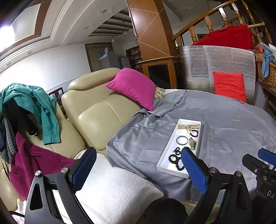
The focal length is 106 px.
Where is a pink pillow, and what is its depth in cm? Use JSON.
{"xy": [133, 88], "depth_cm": 76.2}
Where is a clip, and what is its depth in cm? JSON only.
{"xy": [188, 126], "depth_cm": 53.8}
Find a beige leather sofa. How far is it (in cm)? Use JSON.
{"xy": [96, 119], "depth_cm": 66.7}
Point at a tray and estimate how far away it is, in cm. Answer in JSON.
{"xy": [172, 172], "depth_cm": 34.8}
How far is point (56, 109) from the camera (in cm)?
65.2
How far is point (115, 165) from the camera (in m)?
0.50
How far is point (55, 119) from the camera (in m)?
0.54
